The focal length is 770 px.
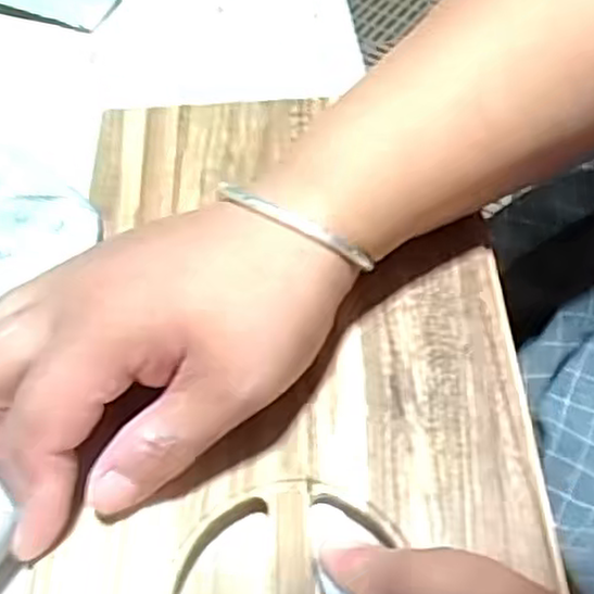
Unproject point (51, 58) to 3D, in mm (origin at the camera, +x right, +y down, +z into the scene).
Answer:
(-127, -124, 401)

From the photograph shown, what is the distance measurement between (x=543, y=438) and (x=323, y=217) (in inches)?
8.09

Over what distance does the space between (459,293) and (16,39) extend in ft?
0.933

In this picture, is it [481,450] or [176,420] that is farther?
[481,450]

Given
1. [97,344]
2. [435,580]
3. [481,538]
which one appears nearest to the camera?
[435,580]

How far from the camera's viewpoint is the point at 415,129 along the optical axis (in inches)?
9.52

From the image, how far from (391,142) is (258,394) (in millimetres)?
89

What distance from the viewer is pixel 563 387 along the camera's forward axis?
38.7 cm

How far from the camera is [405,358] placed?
263mm

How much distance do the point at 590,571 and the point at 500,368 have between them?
0.122m

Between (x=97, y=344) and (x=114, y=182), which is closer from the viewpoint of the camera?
(x=97, y=344)

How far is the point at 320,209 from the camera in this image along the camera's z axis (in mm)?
233

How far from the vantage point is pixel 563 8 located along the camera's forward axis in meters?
0.244

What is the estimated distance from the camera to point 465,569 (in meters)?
0.178

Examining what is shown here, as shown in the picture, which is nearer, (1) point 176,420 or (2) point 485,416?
(1) point 176,420

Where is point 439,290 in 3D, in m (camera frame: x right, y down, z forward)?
(0.051, -0.002, 0.277)

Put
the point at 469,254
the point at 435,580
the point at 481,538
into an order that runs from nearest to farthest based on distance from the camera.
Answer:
the point at 435,580 → the point at 481,538 → the point at 469,254

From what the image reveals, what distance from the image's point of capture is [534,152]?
10.24 inches

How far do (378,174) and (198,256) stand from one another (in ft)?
0.202

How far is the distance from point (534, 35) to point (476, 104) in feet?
0.098

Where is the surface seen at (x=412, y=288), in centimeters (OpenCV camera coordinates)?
(4.2, -0.3, 27.9)

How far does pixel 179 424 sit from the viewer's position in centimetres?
21.6

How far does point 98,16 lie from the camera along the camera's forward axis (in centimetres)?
41.2
